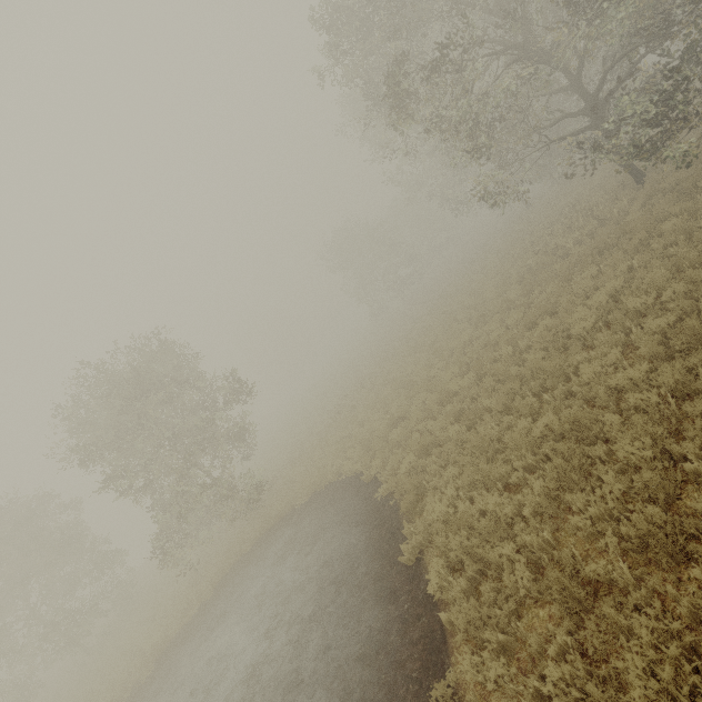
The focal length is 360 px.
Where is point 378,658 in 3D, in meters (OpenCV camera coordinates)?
(0.51, 5.66, 6.55)

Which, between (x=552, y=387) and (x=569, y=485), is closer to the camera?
(x=569, y=485)

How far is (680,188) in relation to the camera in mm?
11788

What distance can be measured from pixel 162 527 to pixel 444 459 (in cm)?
1444

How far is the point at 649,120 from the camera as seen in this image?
11.0 meters

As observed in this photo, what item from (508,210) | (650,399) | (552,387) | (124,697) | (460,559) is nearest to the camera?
(650,399)

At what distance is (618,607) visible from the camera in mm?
4074

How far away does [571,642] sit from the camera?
171 inches

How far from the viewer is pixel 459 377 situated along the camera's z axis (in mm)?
12868

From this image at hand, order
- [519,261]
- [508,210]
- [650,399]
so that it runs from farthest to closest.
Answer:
[508,210], [519,261], [650,399]

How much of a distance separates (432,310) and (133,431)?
20397 mm

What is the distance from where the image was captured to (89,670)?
19614 mm

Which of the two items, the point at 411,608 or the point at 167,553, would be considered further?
the point at 167,553

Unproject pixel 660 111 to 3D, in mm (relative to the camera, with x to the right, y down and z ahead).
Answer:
(9130, -7060, 10451)

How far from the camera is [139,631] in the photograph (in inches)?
690

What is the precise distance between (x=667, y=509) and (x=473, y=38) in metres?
13.0

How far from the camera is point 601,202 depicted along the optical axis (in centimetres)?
1604

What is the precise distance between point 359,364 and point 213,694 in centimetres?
2556

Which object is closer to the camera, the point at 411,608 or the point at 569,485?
the point at 569,485

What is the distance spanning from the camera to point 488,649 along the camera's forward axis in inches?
191

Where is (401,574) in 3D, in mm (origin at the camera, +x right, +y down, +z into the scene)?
(1112, 4905, 7785)

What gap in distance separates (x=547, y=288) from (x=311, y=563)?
12.4 meters
